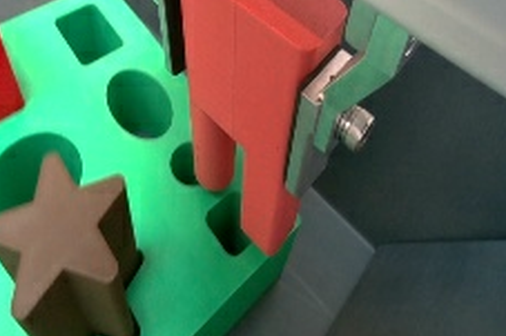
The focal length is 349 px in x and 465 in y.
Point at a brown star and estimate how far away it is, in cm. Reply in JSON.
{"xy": [68, 281], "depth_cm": 12.9}
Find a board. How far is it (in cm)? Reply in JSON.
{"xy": [157, 314], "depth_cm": 17.0}
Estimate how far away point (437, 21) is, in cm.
6.6
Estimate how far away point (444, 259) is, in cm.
20.5
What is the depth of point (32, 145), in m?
0.219
